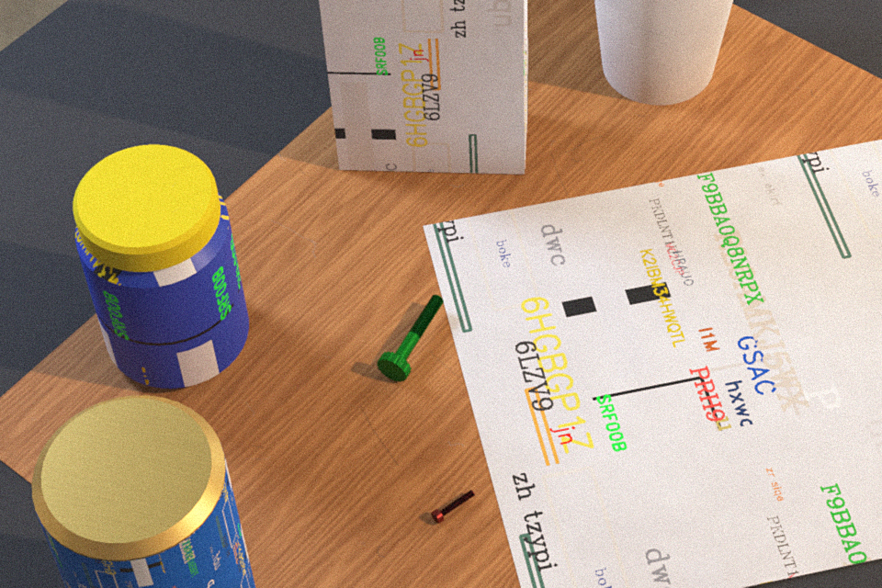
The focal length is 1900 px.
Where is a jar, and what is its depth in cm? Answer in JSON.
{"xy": [161, 265], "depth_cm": 74.5}
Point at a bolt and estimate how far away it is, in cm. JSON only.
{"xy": [451, 506], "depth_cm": 76.7}
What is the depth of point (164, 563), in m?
0.64
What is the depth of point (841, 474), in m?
0.77
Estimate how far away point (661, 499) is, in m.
0.77
